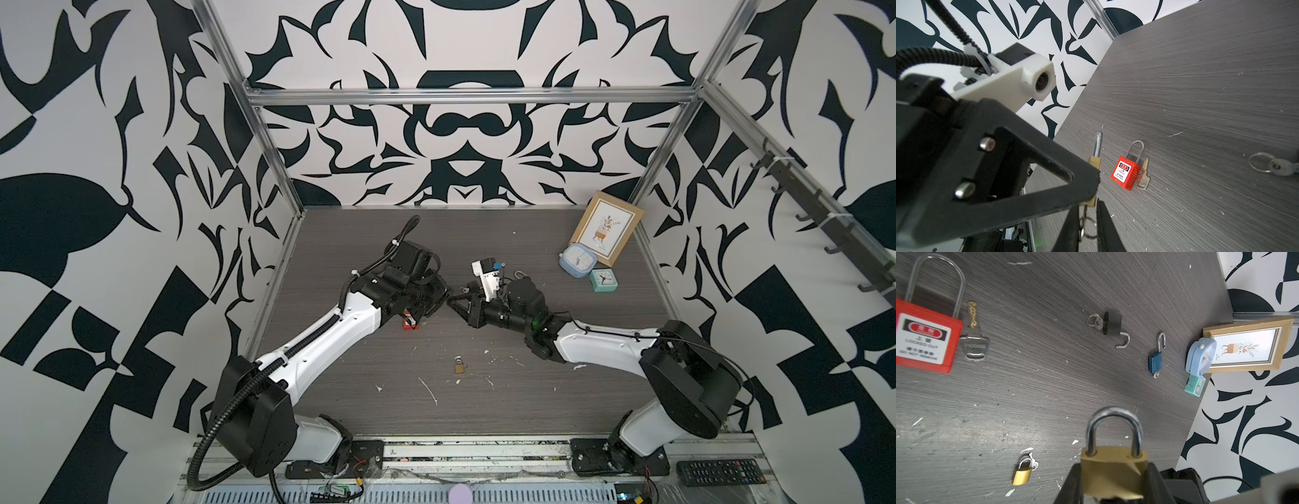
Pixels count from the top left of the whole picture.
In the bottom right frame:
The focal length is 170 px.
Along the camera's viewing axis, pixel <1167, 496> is 6.6 centimeters out.
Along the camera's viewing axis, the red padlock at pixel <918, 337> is 14.2 centimeters out.
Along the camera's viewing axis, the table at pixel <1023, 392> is 21.7 centimeters out.
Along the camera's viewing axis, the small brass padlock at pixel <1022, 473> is 23.4 centimeters out.
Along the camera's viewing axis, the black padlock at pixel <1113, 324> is 25.7 centimeters out.
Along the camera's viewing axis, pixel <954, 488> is 20.1 centimeters out.
